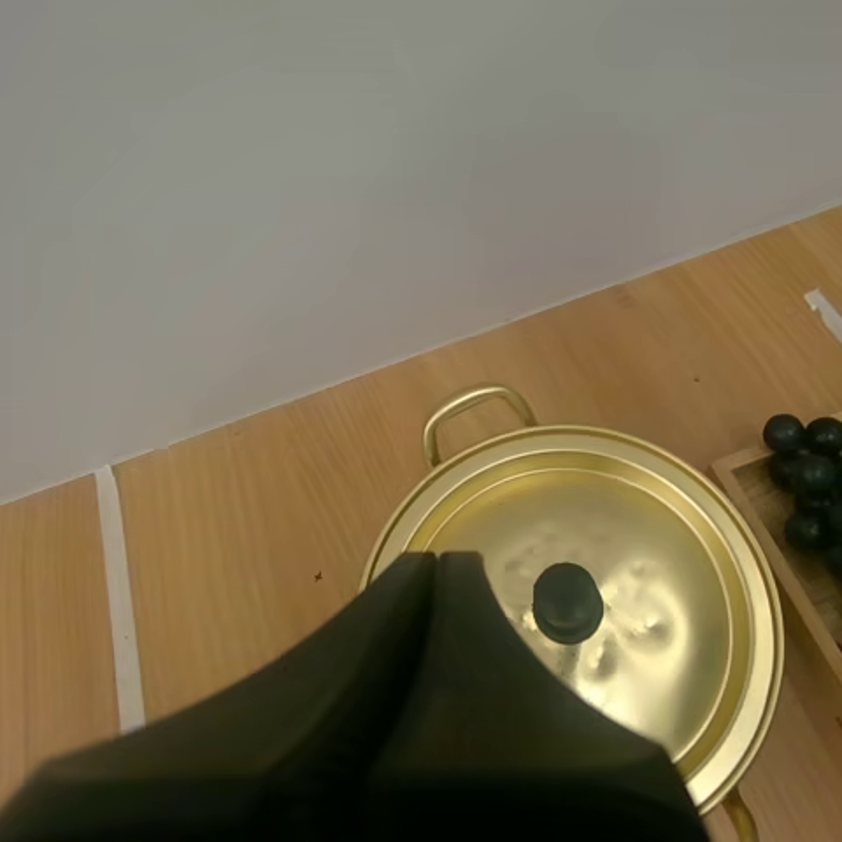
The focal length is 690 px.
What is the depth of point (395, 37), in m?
0.265
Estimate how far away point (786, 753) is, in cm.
30.8
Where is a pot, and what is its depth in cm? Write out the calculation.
Position in the image: (628, 570)
Opposite edges: (427, 460), (777, 693)
Apparent size = √((777 − 427)² + (693 − 460)²) = 420 px
Real size ≈ 17.3 cm
Depth = focal length × real size / apparent size = 690 × 17.3 / 420 = 28.4 cm
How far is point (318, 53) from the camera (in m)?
0.259
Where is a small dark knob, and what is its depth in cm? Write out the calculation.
Position in the image: (565, 592)
Opposite edges: (568, 563), (568, 644)
Apparent size = 644 − 563 = 81 px
Real size ≈ 3.2 cm
Depth = focal length × real size / apparent size = 690 × 3.2 / 81 = 27.3 cm
